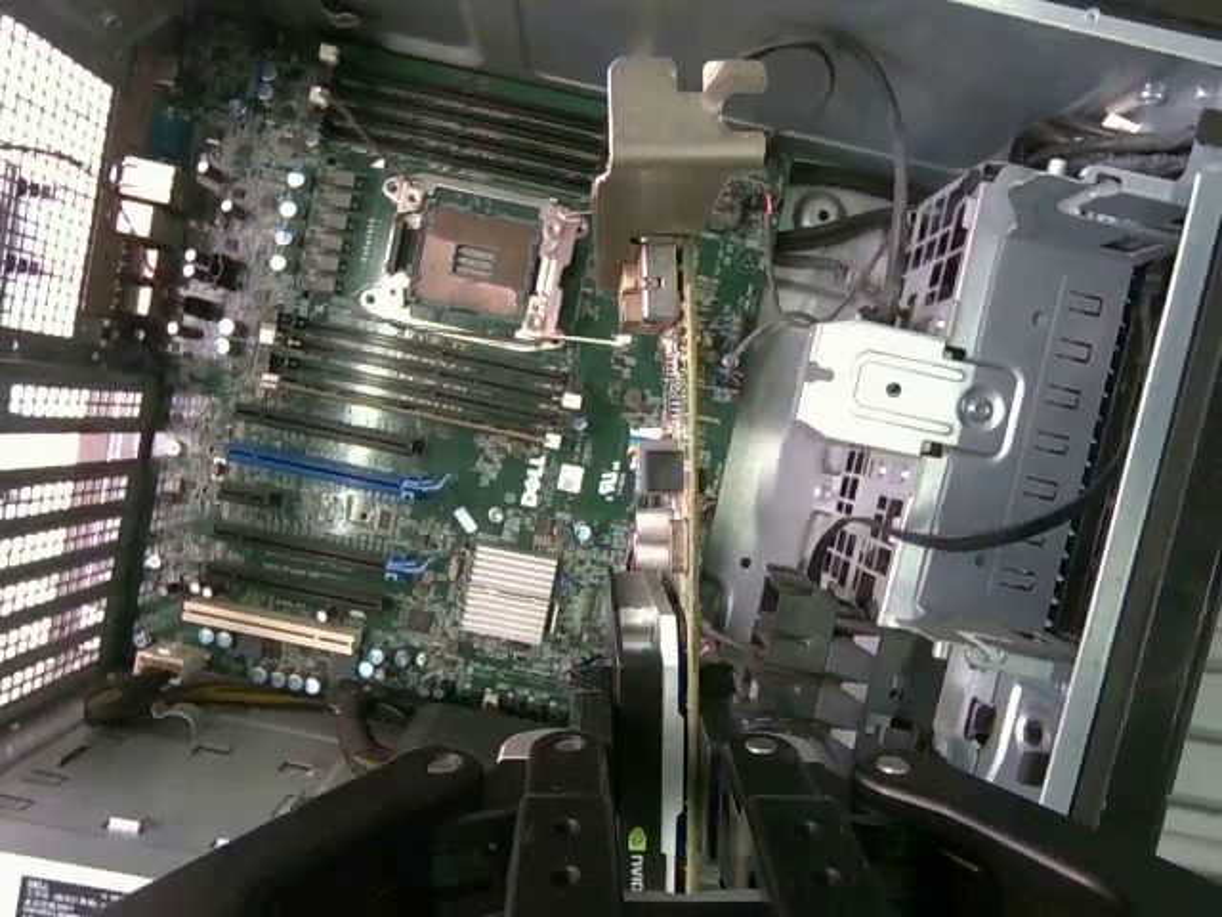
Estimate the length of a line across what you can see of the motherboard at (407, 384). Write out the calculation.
Real size ≈ 28.5 cm
Edges: (168, 343), (727, 439)
Apparent size = √((727 - 168)² + (439 - 343)²) = 567 px
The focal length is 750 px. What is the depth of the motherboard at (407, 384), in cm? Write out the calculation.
Depth = focal length × real size / apparent size = 750 × 28.5 / 567 = 37.7 cm
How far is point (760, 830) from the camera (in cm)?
8.6
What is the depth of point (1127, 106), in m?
0.279
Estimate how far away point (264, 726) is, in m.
0.357
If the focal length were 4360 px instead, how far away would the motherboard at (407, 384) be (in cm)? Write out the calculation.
Depth = focal length × real size / apparent size = 4360 × 28.5 / 567 = 219.2 cm
